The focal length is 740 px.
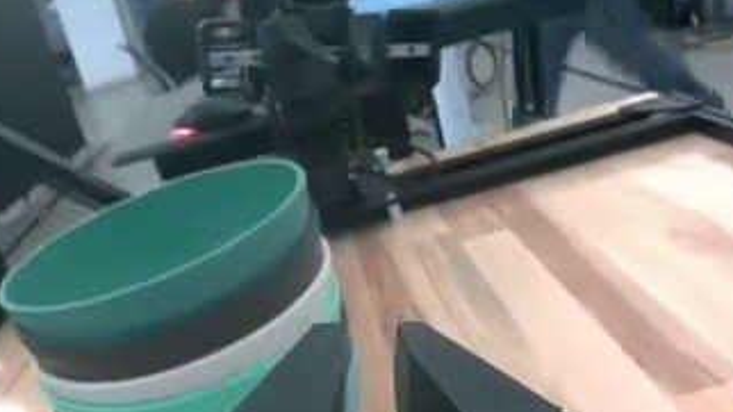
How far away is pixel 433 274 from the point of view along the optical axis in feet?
1.976

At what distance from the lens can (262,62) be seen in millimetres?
552

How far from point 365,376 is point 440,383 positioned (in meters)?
0.409

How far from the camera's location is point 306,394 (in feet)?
0.257

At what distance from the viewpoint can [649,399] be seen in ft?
1.321

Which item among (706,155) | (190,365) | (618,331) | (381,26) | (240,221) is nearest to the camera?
(190,365)

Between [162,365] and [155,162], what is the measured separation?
81.7 cm

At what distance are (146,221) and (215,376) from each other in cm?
13.7

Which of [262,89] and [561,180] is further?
[561,180]

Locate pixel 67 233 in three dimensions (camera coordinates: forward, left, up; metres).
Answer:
(0.373, 0.157, -0.014)

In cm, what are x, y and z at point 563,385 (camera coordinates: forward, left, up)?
(42.8, -11.1, -10.2)

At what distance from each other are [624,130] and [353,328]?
0.395 metres

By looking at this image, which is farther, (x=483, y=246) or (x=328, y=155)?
(x=328, y=155)

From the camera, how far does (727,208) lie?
1.947ft

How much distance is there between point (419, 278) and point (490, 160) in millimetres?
238

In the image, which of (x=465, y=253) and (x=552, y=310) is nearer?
(x=552, y=310)

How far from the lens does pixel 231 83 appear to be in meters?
0.548

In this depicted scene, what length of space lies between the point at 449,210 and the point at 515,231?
9.6 cm

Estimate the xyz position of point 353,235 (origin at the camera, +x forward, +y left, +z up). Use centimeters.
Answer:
(72.6, 1.4, -2.9)

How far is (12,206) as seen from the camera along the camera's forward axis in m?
0.747

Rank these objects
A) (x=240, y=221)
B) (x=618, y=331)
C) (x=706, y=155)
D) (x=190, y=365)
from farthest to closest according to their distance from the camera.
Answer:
(x=706, y=155)
(x=618, y=331)
(x=240, y=221)
(x=190, y=365)

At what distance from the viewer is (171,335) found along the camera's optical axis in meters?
0.279

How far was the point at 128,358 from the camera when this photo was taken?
0.916 feet
